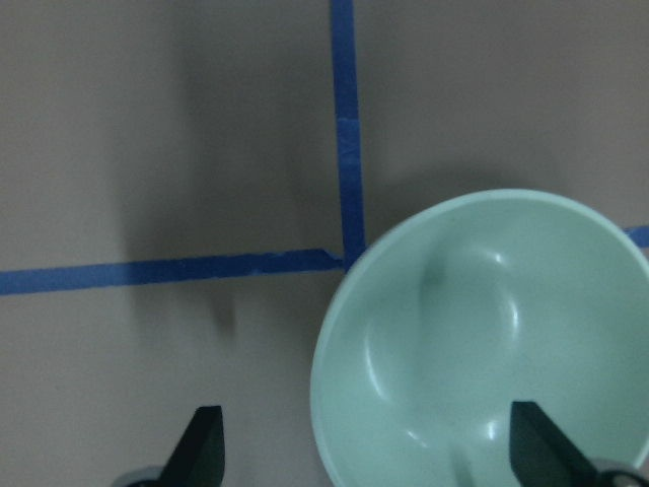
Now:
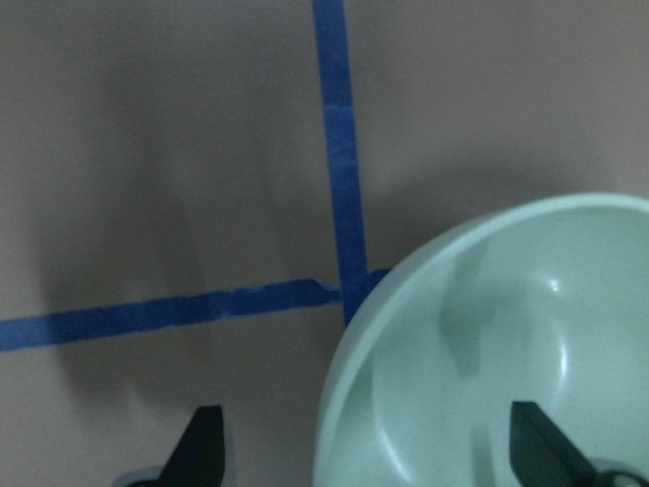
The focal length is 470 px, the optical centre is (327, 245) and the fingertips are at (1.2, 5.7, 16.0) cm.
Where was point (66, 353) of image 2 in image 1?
[139, 292]
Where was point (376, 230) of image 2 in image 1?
[373, 215]
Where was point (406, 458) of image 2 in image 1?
[390, 394]
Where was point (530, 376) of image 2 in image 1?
[489, 335]
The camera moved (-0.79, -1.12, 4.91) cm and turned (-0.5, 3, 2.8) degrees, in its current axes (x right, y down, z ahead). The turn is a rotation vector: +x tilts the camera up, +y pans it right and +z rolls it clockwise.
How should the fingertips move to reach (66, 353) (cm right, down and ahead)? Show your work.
Match in image 1: (139, 292)
Lens distortion: small
Without the rotation = (139, 292) rotated by (0.5, -3, -2.8) degrees = (113, 299)
Disparity in y = 299 - 353 = -54 px
Pixels from centre = 299 - 245 = 54 px
Depth = (focal length * move down - pixels from centre * move ahead) / disparity = (470 * (-1.12) - 54 * 4.91) / (-54) = (-526.4 - 265.14) / (-54) = -791.54 / (-54) = 14.7 cm
Right of the camera = (x - centre x) * depth / focal length = (66 - 327) * 14.7 / 470 = -8.2 cm
Down from the camera = (y - centre y) * depth / focal length = (353 - 245) * 14.7 / 470 = 3.4 cm
From the fingertips = (right, down, depth) - fingertips = (-8.2, 3.4, 14.7) - (1.2, 5.7, 16.0) = (-9.4, -2.3, -1.3) cm
Is that point where the fingertips would close? no
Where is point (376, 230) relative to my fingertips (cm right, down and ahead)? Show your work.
Match in image 1: (373, 215)
Lens distortion: small
Without the rotation = (373, 215) rotated by (0.5, -3, -2.8) degrees = (347, 209)
Disparity in x = 347 - 376 = -29 px
Pixels from centre = 347 - 327 = 20 px
Depth = (focal length * move right - pixels from centre * move ahead) / disparity = (470 * (-0.79) - 20 * 4.91) / (-29) = (-371.3 - 98.2) / (-29) = -469.5 / (-29) = 16.2 cm
Right of the camera = (x - centre x) * depth / focal length = (376 - 327) * 16.2 / 470 = 1.7 cm
Down from the camera = (y - centre y) * depth / focal length = (230 - 245) * 16.2 / 470 = -0.5 cm
From the fingertips = (right, down, depth) - fingertips = (1.7, -0.5, 16.2) - (1.2, 5.7, 16.0) = (0.5, -6.2, 0.2) cm
Is that point where the fingertips would close? no
